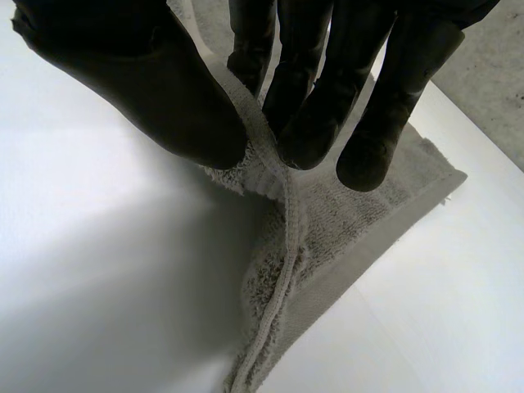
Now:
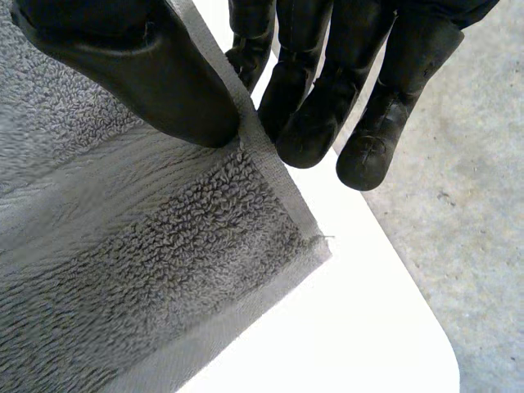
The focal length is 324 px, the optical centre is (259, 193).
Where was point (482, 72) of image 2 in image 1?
out of view
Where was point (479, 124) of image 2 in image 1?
out of view
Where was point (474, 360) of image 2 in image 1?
out of view
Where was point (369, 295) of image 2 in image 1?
out of view
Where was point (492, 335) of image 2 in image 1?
out of view
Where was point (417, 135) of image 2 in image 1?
out of view
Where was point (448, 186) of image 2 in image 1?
out of view
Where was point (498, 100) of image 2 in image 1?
out of view
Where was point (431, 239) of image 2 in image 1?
out of view
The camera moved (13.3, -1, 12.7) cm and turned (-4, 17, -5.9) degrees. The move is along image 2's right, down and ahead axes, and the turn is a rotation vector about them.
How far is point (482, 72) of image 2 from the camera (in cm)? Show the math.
Match in image 1: out of view, so can't triangulate
Depth ≈ 42.3 cm
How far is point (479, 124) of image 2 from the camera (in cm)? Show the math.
Match in image 1: out of view, so can't triangulate
Depth ≈ 43.6 cm
